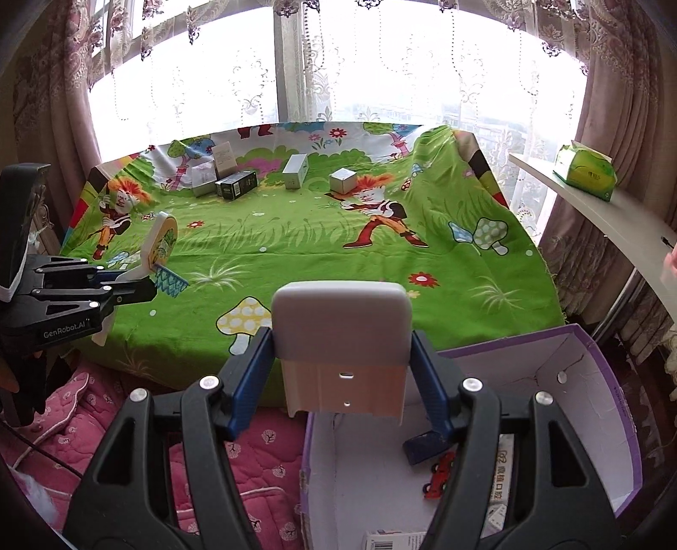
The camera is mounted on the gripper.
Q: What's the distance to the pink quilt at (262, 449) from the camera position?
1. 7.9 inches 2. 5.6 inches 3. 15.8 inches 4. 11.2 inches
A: 1
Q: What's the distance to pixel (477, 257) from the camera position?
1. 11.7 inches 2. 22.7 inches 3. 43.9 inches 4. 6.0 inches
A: 1
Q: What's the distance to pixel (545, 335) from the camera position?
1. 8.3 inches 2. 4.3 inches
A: 1
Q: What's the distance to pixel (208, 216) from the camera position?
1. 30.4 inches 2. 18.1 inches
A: 2
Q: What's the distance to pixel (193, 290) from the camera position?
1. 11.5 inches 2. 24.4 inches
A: 1
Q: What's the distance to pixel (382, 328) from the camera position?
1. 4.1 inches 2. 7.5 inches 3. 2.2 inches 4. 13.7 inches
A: 1
